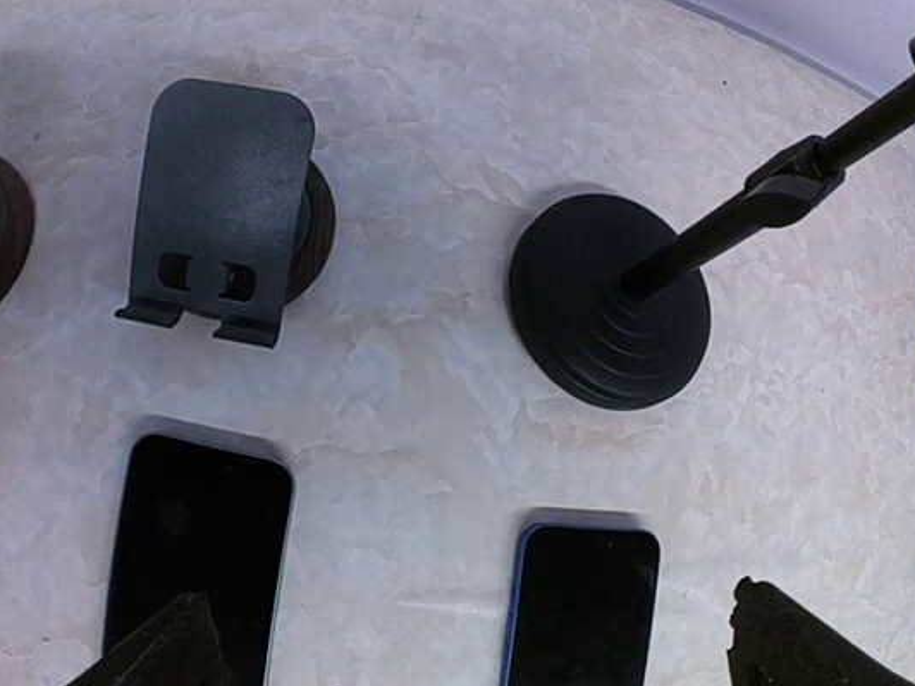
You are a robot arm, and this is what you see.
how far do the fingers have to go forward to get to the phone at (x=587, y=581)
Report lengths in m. 0.118
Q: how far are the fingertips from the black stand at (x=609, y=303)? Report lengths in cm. 21.7
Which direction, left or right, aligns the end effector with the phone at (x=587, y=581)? right
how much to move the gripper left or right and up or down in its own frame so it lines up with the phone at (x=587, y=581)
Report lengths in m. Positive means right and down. 0.054, 0.129
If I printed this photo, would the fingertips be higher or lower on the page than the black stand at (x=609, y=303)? lower
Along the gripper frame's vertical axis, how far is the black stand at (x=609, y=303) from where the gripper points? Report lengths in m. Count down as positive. 0.029
